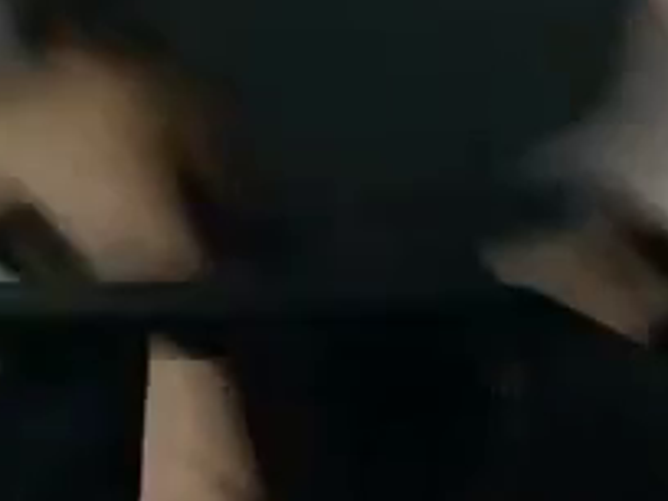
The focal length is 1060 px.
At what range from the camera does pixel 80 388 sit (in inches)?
3.29

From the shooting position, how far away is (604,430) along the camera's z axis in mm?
85

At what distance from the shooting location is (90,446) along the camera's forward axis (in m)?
0.08

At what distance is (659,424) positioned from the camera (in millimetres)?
83
